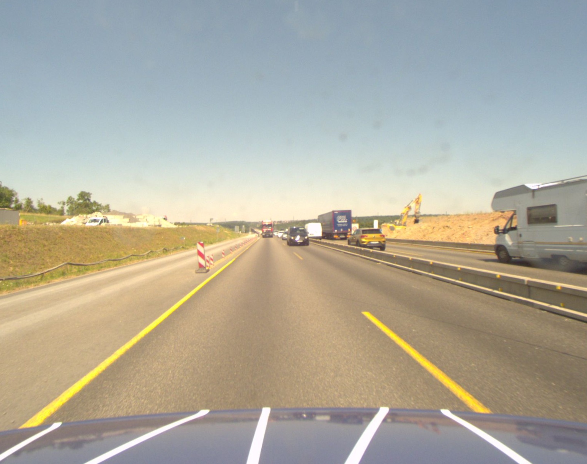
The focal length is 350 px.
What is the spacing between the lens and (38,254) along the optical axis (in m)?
17.3

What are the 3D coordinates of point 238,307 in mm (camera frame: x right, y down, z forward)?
(-1242, 1669, 7588)

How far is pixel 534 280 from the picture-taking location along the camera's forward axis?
1060cm

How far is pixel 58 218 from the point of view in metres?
65.0

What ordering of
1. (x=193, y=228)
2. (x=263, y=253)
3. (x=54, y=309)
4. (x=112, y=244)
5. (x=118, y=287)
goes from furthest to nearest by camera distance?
(x=193, y=228) > (x=112, y=244) > (x=263, y=253) > (x=118, y=287) > (x=54, y=309)

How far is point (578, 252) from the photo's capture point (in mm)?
10878

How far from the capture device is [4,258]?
14952mm

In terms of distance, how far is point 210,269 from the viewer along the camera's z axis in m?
14.4

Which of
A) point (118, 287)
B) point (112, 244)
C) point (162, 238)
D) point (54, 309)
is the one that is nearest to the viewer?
point (54, 309)

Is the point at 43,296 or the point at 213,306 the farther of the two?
the point at 43,296

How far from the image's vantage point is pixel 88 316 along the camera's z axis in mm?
7020

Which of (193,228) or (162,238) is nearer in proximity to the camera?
(162,238)

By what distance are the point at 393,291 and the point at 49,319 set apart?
26.0ft

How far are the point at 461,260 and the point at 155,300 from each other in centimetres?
1381

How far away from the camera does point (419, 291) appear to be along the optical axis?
917cm

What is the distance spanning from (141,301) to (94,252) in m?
17.0

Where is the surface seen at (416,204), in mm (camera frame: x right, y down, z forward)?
(21974, -5015, 65239)

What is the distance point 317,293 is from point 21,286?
420 inches

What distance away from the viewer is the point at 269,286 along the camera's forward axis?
10.2m

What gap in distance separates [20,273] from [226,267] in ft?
29.9

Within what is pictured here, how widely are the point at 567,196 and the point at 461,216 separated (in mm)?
74261

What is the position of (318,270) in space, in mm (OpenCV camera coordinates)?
(898, 1525, 13778)

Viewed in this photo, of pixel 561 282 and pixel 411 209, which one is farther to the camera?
pixel 411 209
